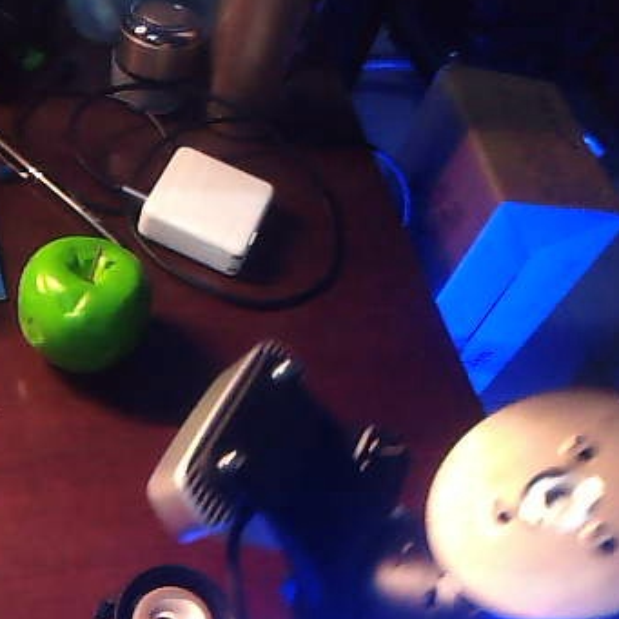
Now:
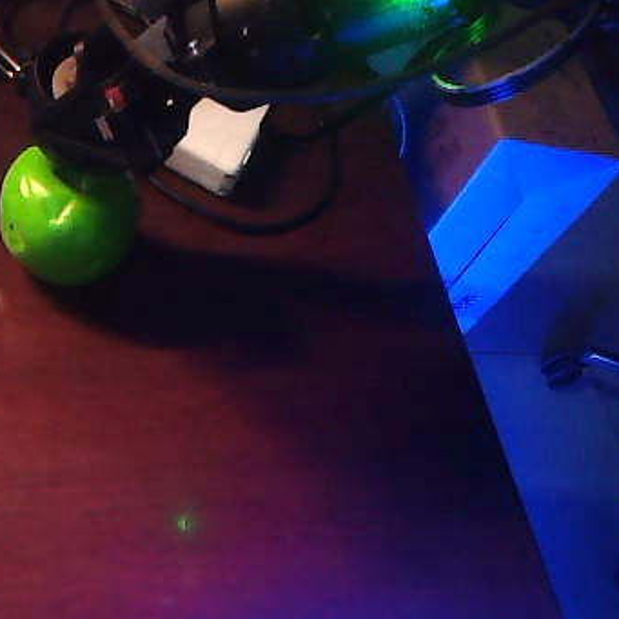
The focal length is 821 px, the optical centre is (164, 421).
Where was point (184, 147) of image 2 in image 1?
[191, 233]
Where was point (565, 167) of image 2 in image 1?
[567, 226]
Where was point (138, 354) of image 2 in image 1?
[157, 435]
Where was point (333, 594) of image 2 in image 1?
out of view
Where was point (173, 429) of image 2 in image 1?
hidden
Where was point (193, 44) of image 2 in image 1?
moved
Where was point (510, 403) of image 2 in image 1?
hidden
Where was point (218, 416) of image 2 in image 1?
hidden
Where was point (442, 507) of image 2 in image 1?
hidden
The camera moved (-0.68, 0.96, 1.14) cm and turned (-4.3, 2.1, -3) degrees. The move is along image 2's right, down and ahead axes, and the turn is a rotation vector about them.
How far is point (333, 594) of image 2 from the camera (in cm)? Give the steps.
In image 1: out of view, so can't triangulate
Depth ≈ 45.0 cm
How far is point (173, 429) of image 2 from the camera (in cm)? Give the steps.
In image 1: hidden, so can't triangulate
Depth ≈ 47.6 cm
